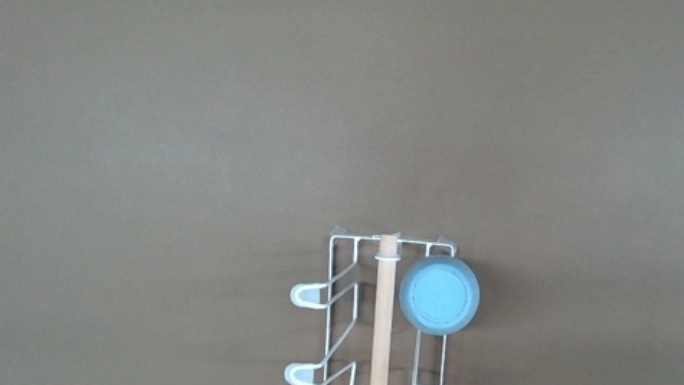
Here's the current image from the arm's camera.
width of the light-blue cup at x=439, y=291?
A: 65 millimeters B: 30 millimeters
A: 65 millimeters
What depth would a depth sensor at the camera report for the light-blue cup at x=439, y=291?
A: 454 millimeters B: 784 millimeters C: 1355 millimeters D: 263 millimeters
A: 454 millimeters
